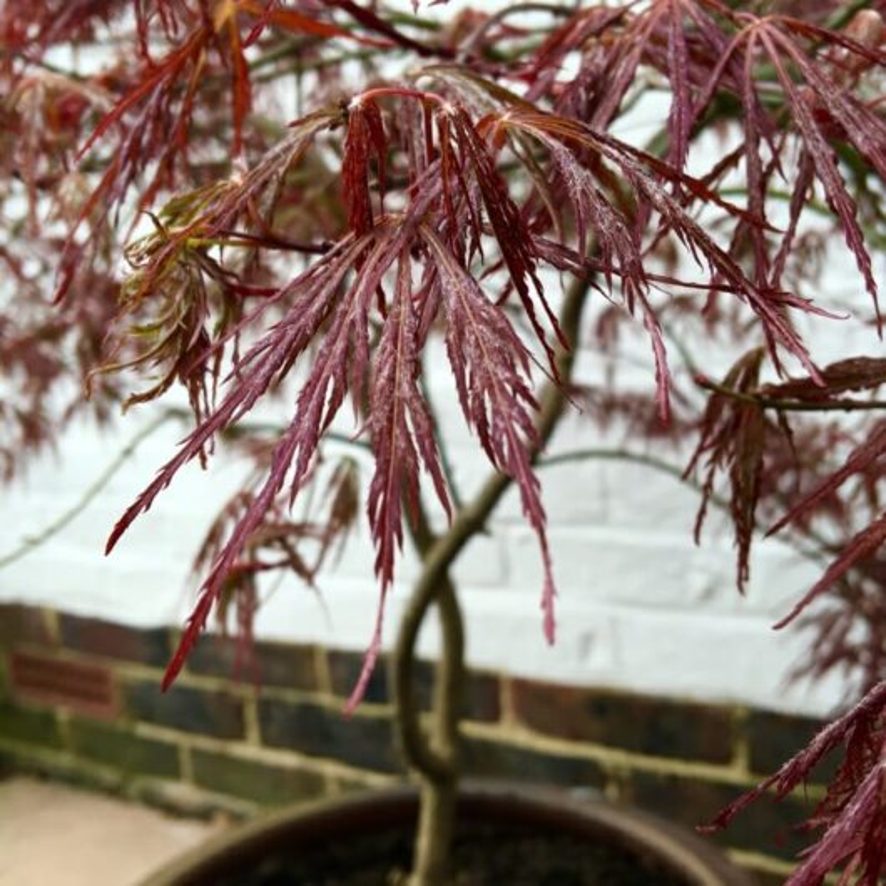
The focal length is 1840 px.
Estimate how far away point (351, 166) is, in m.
0.784
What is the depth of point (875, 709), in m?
0.770
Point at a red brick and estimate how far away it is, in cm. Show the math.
Position in the image: (626, 721)
Endpoints: (514, 701), (731, 739)
Size in pixels = sqrt((731 - 514)^2 + (739 - 701)^2) = 220 px
True size: about 20.5 cm
Distance = focal length * true size / size in pixels = 1840 * 20.5 / 220 = 171.5 cm
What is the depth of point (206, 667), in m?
1.943
